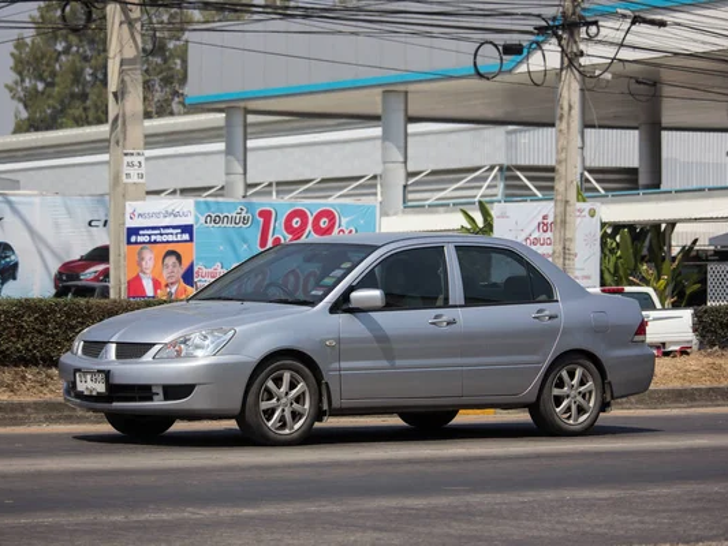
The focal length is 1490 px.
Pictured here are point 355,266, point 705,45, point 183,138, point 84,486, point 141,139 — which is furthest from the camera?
point 183,138

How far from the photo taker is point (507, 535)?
705 centimetres

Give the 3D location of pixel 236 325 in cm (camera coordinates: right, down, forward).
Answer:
(-90, 37, 1046)

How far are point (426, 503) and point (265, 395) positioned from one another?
2.78 m

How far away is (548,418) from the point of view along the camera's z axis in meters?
12.0

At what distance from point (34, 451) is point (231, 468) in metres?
1.80

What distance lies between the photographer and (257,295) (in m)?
11.3

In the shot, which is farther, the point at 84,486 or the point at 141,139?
the point at 141,139

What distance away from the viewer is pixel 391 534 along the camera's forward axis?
22.9ft

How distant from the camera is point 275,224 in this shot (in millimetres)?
29139

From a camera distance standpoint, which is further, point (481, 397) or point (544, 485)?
point (481, 397)

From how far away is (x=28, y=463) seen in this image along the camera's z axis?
9470 mm

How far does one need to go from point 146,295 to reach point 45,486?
62.8 feet

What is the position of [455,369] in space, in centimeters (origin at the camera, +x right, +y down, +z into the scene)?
(71, 74, 1147)

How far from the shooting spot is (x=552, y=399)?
39.6 feet

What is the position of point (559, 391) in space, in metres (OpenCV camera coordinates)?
(1.59, 0.96, 12.11)

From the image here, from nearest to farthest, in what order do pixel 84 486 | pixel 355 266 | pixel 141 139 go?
pixel 84 486 < pixel 355 266 < pixel 141 139

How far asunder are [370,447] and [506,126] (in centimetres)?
4523

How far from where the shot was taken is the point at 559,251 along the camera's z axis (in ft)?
72.1

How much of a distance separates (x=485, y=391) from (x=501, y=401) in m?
0.23

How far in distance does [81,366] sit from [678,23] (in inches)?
1019

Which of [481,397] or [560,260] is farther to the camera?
[560,260]

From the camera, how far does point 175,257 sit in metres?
27.2
